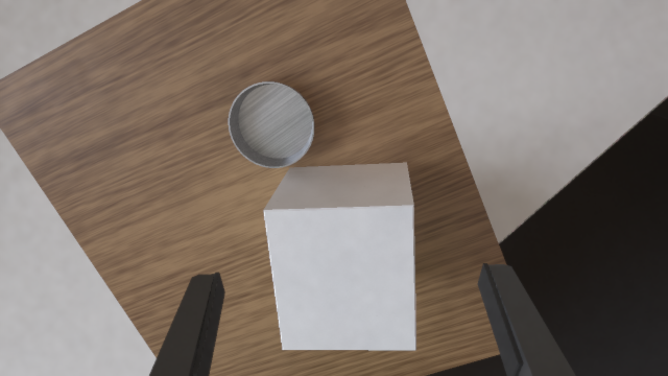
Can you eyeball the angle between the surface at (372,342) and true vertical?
90 deg

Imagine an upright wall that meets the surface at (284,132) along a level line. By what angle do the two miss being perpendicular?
0 deg

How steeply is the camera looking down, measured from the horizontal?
69 deg

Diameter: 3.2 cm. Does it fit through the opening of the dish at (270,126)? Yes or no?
yes

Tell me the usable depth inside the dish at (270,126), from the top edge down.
1.3 cm

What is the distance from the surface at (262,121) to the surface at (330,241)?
10.4 cm

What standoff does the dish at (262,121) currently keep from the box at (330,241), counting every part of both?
0.5 cm

